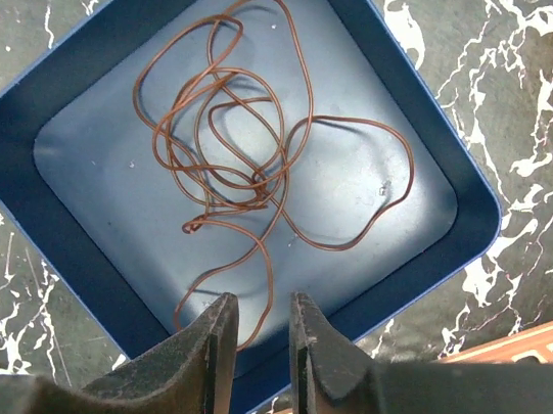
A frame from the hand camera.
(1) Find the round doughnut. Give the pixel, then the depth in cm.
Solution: I can't tell, because I don't see any round doughnut.
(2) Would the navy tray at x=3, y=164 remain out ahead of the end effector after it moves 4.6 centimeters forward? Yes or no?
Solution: Yes
